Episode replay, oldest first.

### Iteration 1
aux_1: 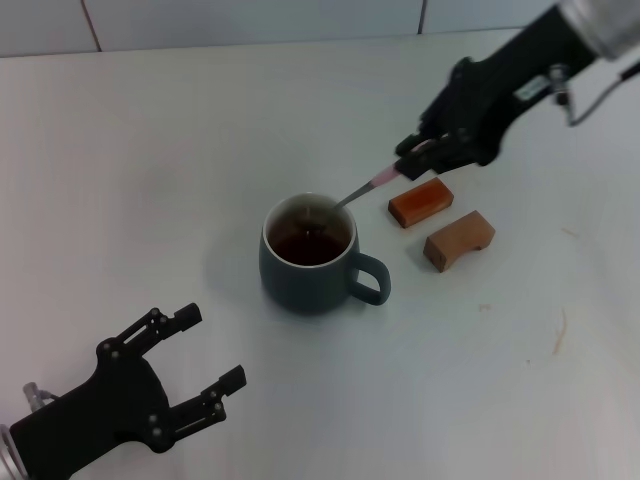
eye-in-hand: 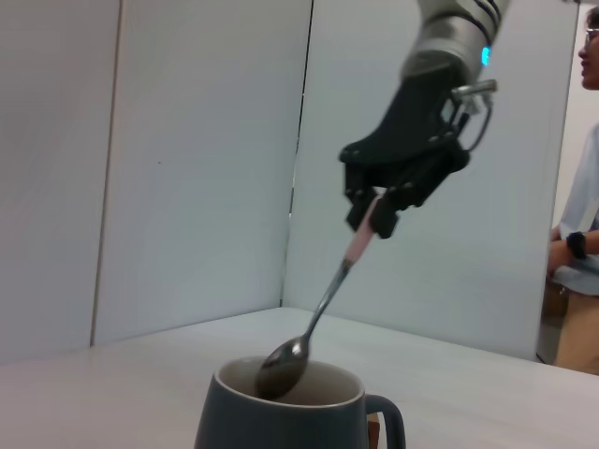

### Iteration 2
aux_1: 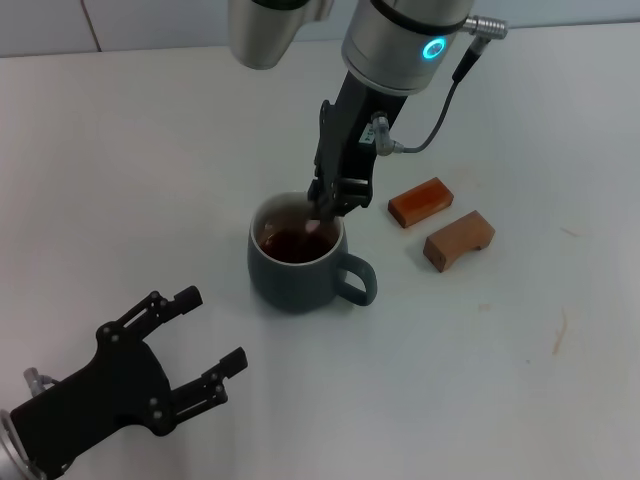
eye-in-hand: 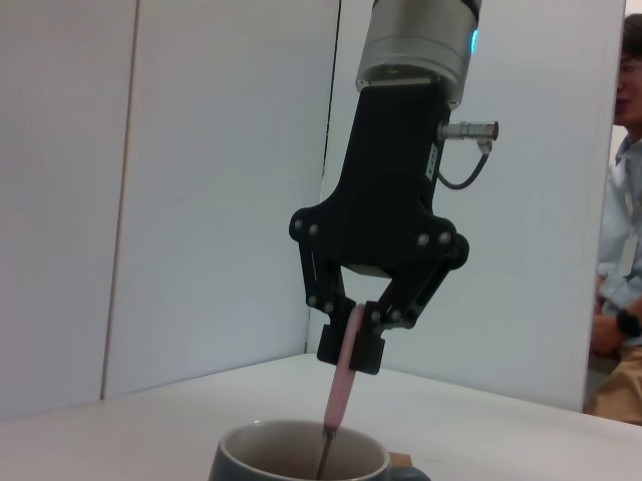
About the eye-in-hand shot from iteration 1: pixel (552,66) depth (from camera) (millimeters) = 775
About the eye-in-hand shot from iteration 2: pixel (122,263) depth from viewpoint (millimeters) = 604
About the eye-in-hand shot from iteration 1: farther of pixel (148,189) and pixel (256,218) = pixel (256,218)
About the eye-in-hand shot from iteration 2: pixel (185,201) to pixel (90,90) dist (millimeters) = 163
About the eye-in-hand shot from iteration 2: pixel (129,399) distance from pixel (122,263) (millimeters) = 139
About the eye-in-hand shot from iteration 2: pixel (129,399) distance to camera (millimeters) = 618
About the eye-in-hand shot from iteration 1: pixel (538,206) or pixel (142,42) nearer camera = pixel (142,42)
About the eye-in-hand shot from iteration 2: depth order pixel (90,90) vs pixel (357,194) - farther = pixel (90,90)
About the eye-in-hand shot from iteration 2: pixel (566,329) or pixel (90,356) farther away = pixel (566,329)
